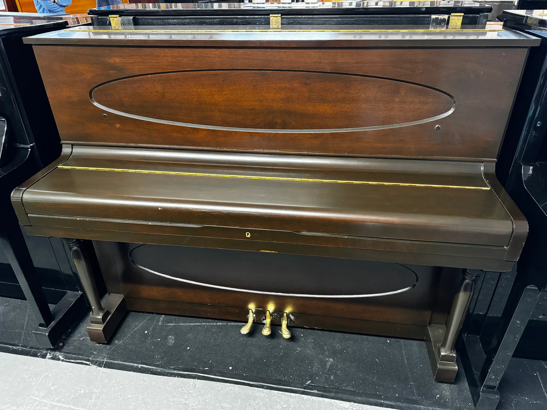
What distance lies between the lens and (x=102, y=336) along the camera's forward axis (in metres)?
1.59

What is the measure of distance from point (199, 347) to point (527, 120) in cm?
143

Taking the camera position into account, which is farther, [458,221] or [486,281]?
[486,281]

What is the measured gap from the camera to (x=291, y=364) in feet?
5.03

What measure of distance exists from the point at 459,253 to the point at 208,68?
0.93 m

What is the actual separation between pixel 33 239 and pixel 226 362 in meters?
0.99

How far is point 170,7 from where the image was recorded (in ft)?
4.75

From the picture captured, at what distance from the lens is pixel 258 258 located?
1490 mm

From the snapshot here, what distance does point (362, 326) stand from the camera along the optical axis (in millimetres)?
1593

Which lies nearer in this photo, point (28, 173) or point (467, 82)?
point (467, 82)

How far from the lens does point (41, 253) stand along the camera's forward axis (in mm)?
1703

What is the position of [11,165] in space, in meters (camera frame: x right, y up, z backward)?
(-0.93, 0.14, -1.37)

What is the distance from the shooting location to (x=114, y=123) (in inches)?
53.2

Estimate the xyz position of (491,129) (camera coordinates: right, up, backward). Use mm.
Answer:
(662, 230, -1168)

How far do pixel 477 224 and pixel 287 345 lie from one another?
940 mm

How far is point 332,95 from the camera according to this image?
120cm

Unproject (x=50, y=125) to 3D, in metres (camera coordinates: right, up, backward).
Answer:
(-0.87, 0.31, -1.50)

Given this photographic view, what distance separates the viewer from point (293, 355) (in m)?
1.57

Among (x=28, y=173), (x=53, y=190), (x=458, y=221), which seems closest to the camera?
(x=458, y=221)

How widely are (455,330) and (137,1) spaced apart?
4156mm

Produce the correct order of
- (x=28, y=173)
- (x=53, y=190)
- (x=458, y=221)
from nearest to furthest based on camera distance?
(x=458, y=221)
(x=53, y=190)
(x=28, y=173)

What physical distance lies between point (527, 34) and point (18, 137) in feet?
5.59

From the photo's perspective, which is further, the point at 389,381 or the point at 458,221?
the point at 389,381
